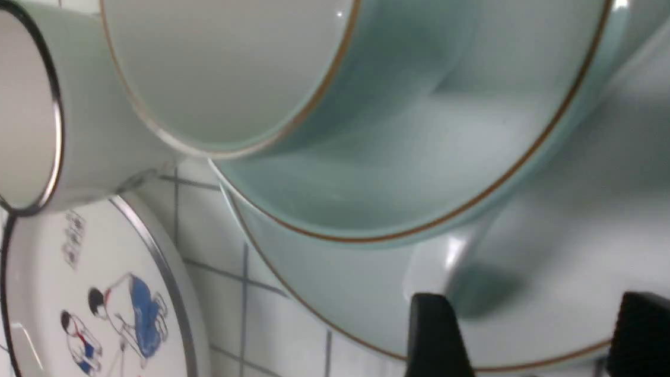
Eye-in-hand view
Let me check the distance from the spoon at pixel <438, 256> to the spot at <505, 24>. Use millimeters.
72 millimeters.

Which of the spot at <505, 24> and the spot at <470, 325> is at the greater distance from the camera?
The spot at <470, 325>.

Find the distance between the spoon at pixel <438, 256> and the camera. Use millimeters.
172 millimeters.

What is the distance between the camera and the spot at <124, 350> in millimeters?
293 millimeters.

